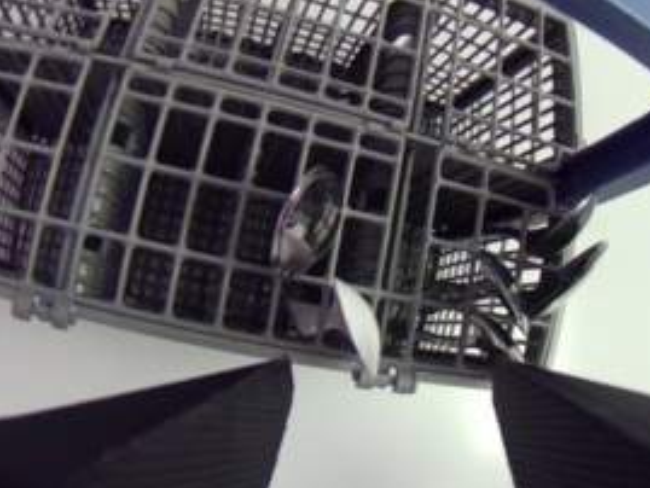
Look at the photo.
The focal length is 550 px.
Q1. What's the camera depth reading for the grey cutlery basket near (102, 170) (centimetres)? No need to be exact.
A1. 15 cm

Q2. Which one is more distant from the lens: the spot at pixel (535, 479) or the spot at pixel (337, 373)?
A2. The spot at pixel (337, 373)

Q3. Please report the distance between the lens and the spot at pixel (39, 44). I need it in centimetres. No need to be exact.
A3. 14 cm

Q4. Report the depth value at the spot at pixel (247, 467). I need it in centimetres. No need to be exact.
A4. 9 cm

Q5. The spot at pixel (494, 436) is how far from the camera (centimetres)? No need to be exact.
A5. 29 cm

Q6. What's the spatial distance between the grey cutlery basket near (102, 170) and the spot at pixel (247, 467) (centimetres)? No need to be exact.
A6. 10 cm

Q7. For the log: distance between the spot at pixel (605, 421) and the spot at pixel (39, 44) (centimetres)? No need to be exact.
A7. 17 cm

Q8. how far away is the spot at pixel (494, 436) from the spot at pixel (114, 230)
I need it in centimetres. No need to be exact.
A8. 24 cm

